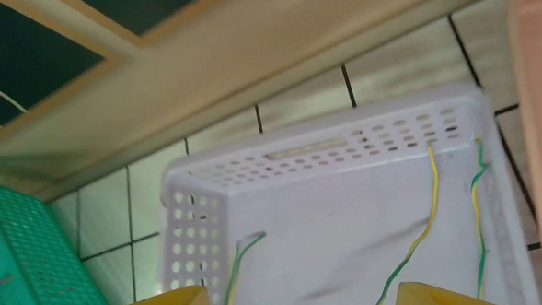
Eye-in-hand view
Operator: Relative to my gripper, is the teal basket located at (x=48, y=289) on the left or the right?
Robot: left
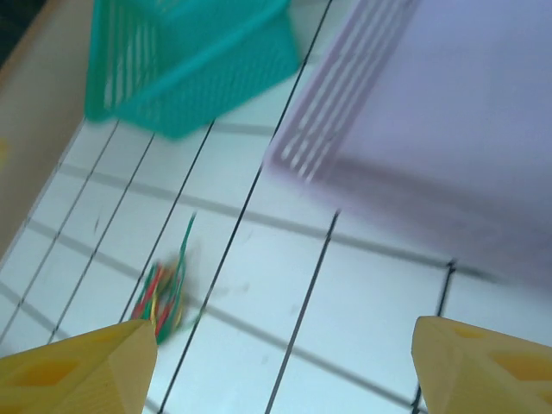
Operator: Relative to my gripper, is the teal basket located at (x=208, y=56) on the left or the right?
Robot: left
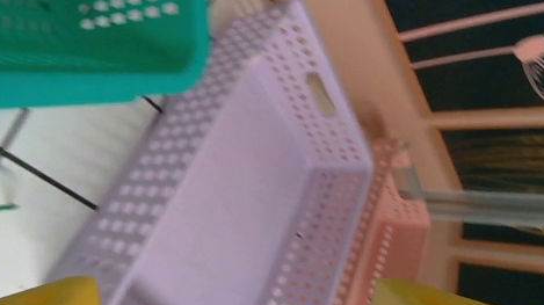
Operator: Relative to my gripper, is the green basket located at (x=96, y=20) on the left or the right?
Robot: left
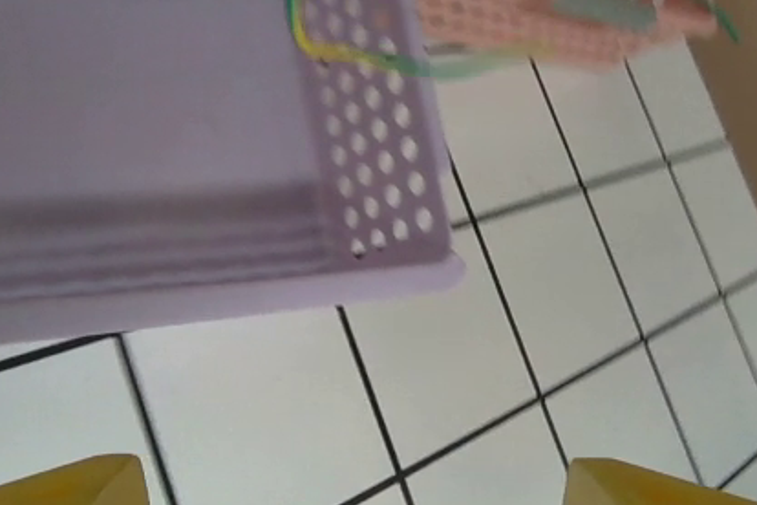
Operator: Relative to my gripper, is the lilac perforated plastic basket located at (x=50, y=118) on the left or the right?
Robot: left
